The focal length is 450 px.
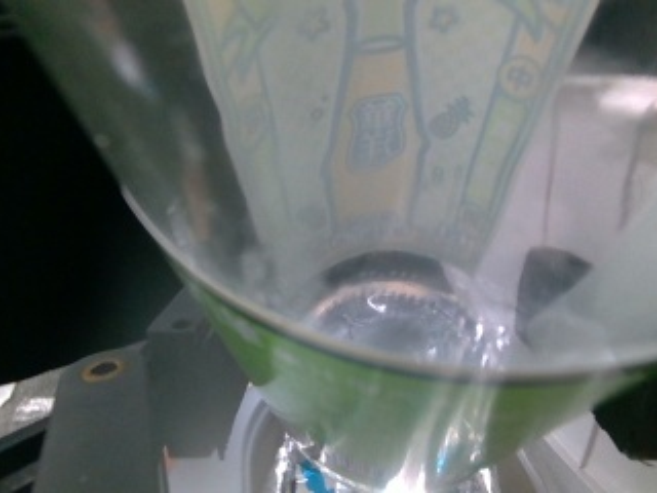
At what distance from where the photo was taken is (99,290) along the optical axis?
3.960ft

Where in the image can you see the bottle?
[389,206]

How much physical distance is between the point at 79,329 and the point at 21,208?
39.7 centimetres

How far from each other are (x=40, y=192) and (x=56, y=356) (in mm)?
543

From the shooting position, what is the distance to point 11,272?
3.662 ft

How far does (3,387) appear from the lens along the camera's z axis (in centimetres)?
148.8

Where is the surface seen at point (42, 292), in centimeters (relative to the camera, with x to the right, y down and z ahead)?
(-72.1, 11.7, 117.3)

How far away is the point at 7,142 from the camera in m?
0.917

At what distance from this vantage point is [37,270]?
1131 millimetres

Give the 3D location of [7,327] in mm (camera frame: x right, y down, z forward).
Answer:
(-833, 211, 1213)

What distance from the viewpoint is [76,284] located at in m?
1.180

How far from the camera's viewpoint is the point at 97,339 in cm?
130.5

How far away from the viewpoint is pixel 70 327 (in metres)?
1.258

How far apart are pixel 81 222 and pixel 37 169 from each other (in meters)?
0.155

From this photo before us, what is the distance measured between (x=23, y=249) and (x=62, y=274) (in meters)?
0.104
